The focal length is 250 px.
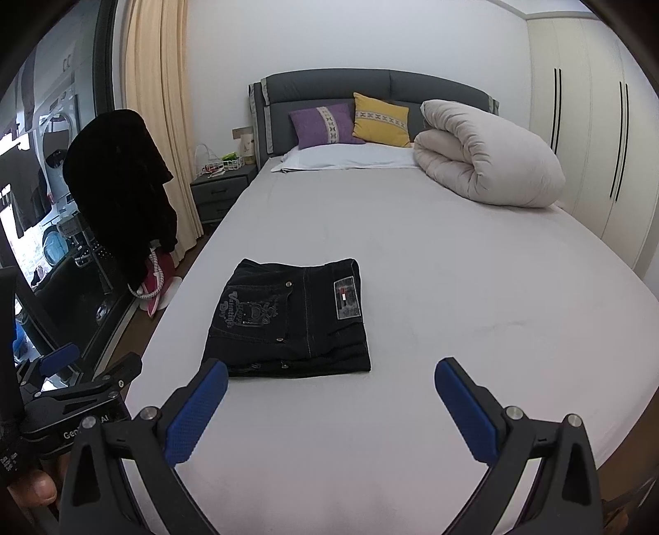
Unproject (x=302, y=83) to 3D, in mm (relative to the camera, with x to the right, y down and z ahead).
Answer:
(-214, -1566, 1518)

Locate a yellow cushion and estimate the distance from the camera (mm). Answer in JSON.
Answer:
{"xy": [381, 119], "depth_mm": 1590}

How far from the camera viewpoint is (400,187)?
3.428 ft

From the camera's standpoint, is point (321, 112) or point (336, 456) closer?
point (336, 456)

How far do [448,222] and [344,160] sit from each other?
0.876 metres

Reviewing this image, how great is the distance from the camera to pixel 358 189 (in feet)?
3.387

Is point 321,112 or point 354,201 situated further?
point 321,112

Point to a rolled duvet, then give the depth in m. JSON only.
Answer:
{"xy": [486, 161], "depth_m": 0.778}

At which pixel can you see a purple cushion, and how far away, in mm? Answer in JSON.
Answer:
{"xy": [323, 124], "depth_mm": 1579}

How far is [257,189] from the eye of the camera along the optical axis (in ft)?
3.699

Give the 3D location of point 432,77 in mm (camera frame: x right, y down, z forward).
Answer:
(850, -1739, 1473)

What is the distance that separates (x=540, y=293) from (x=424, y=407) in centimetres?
43.3

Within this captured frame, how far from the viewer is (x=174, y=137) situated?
4.941 ft

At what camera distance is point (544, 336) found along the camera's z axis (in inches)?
14.59

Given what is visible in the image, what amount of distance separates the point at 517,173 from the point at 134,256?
207.4cm

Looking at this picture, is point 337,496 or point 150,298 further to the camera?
point 150,298

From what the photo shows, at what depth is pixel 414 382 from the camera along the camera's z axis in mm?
348

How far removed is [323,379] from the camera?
14.34 inches

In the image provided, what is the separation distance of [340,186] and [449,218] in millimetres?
514

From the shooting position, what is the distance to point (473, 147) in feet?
2.595
